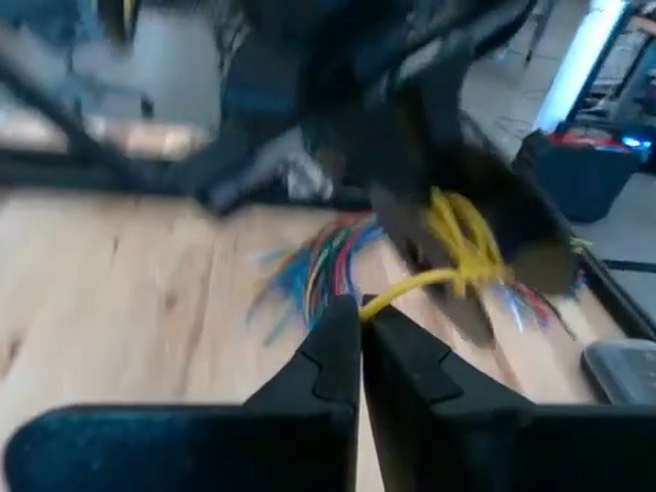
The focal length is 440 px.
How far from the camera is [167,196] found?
19.25 inches

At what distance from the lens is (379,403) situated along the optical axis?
8.4cm

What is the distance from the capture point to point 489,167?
178mm

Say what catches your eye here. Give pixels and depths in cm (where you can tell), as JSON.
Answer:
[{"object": "spool", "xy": [469, 239], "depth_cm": 18.0}, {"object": "yellow cord", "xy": [420, 279]}]

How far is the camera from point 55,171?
0.467 m

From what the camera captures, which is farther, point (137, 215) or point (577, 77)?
point (577, 77)

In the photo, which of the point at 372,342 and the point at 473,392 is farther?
the point at 372,342

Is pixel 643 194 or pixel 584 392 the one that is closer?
pixel 584 392

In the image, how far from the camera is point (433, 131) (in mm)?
178

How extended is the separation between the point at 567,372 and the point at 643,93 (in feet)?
11.704

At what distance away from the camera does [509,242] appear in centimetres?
18.4

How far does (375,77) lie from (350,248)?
0.941 ft

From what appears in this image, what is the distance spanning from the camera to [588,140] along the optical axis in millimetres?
1978

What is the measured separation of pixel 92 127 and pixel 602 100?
3.858 meters

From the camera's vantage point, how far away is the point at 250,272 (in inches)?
16.51

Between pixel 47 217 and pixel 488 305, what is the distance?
0.448 metres

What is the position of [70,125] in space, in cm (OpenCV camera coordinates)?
(-25.6, -12.0, 43.0)

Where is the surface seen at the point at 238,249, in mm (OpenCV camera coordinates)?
(-90, 3, 443)
